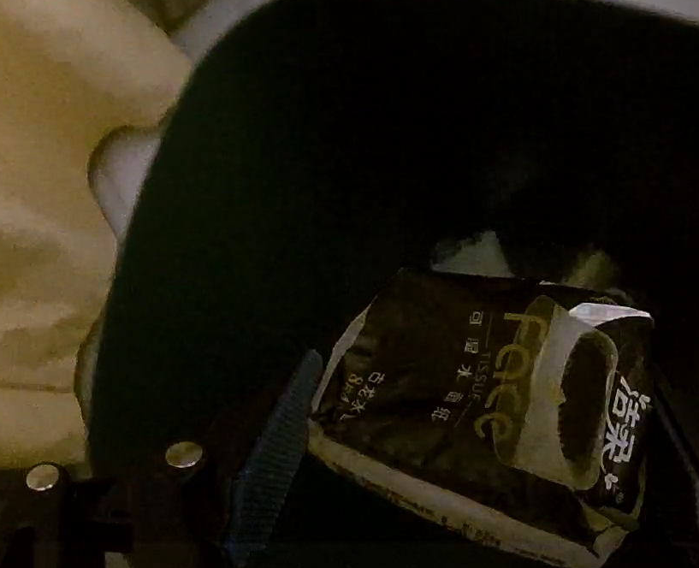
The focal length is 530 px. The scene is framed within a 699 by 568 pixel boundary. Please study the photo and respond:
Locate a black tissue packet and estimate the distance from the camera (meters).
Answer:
(494, 420), 0.096 meters

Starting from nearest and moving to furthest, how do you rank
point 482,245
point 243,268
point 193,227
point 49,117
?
point 193,227, point 243,268, point 482,245, point 49,117

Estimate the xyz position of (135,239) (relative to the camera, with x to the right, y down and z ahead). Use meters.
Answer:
(-0.072, -0.012, 0.166)

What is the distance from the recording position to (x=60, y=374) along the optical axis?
52.2cm

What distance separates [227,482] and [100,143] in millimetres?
640

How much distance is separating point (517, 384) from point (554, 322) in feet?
0.048

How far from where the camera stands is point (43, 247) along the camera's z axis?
1.510 ft

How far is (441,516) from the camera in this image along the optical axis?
3.79 inches

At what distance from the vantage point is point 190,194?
0.590 ft

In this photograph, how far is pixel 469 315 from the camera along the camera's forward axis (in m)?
0.111

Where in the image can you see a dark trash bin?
[484, 76]

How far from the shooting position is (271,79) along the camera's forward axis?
17.7 centimetres

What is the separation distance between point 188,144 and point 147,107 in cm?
40.8

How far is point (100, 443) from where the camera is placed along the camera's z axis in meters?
0.158

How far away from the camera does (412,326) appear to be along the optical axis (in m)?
0.116

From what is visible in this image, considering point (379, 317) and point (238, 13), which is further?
point (238, 13)

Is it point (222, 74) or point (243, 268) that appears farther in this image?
point (243, 268)

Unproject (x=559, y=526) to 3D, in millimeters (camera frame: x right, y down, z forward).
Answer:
(36, 46, 84)

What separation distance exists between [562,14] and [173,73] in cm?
48.5
